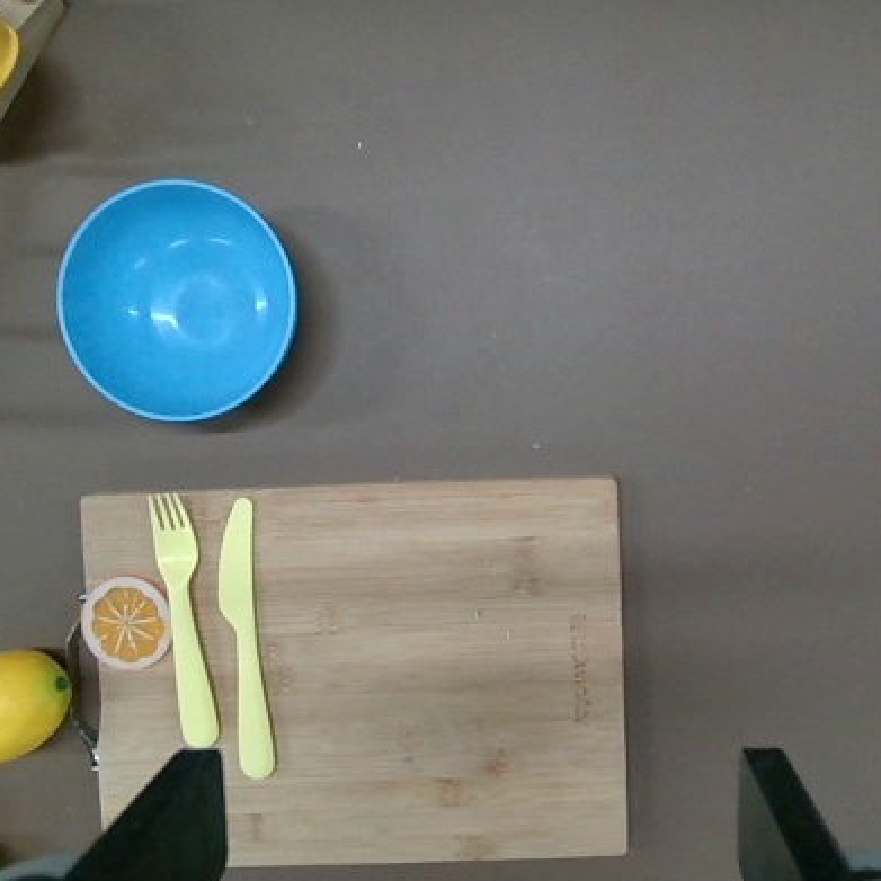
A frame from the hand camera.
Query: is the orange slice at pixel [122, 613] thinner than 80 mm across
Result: Yes
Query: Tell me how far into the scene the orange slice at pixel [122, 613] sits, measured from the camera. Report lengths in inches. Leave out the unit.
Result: 20.9
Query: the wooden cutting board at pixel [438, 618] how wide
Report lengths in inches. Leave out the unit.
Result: 9.9
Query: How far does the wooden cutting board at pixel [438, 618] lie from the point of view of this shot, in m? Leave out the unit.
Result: 0.534
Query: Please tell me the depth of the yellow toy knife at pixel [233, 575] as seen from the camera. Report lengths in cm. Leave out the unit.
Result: 53.1
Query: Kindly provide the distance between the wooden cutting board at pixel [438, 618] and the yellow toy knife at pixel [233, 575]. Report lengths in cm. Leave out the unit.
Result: 12.8
